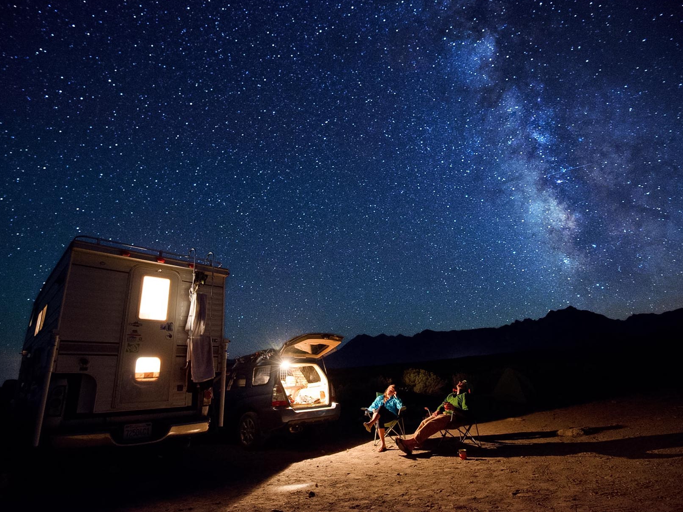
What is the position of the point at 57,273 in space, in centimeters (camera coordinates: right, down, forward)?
(-503, 33, 591)

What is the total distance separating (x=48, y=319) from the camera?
19.2ft

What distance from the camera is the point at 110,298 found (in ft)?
18.0

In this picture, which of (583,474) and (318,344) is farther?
(318,344)

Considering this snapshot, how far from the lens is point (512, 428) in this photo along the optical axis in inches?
342

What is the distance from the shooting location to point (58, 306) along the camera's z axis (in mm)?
5283

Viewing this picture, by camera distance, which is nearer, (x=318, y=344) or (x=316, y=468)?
(x=316, y=468)

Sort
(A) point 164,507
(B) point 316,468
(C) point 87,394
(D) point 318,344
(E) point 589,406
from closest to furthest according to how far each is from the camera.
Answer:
(A) point 164,507
(C) point 87,394
(B) point 316,468
(D) point 318,344
(E) point 589,406

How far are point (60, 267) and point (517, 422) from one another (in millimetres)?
11080

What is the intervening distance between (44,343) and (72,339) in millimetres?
1033

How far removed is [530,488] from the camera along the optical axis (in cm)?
441

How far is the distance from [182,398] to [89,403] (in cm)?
135

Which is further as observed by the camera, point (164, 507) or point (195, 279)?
point (195, 279)

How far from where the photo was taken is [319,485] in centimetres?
496

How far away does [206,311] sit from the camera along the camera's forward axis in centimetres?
634

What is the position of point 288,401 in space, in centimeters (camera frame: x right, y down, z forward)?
(-107, 295, 692)

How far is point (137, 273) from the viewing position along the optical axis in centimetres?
582

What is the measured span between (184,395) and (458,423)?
16.2 ft

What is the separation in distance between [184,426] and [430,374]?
53.7 ft

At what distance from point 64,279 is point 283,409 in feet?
14.5

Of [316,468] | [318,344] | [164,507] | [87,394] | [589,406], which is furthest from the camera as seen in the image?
[589,406]

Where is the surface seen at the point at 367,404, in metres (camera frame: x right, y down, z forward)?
(0.98, 5.98, 13.90)

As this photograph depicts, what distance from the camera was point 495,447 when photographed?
22.6ft
